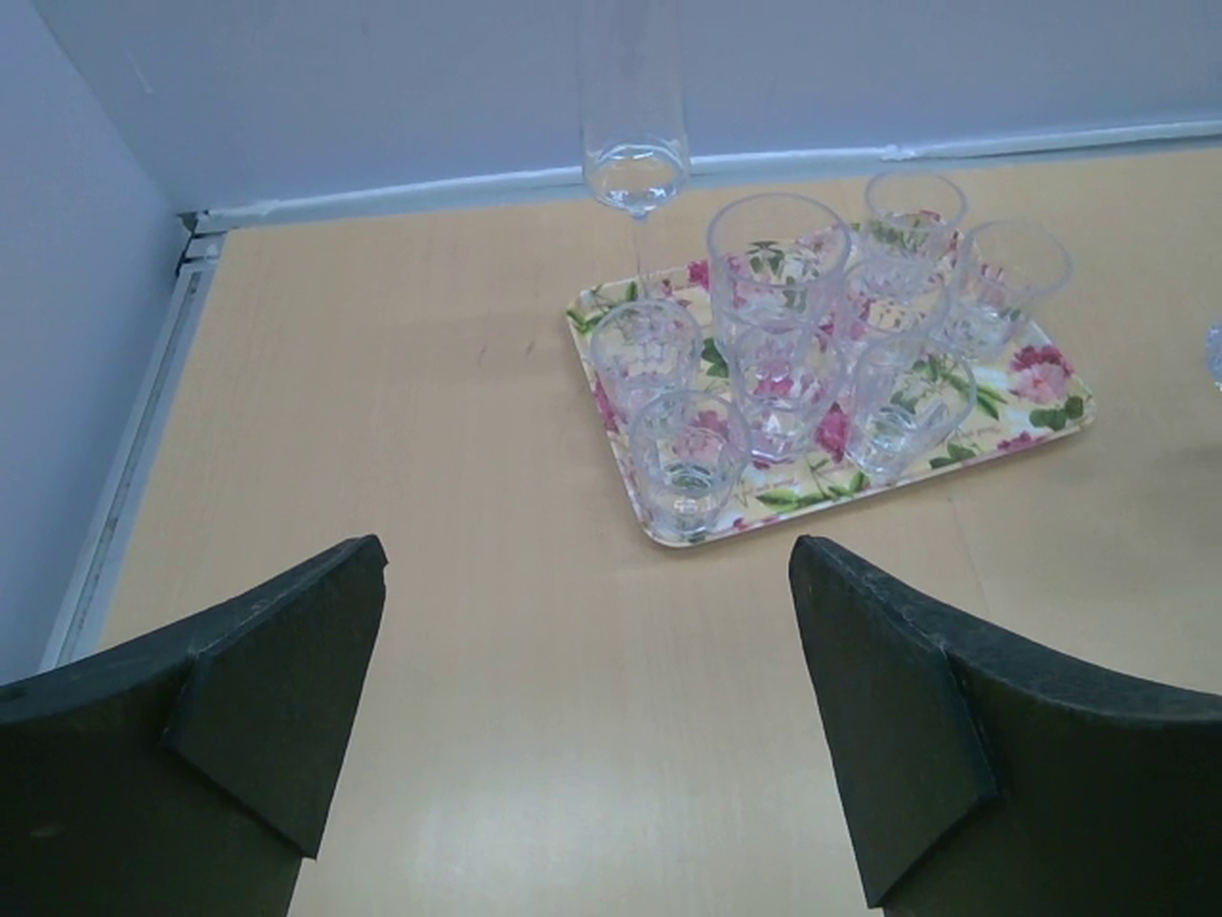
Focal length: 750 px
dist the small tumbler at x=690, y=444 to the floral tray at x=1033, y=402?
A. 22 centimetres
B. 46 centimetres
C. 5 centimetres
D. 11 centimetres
A
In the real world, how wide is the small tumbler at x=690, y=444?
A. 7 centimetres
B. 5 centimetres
A
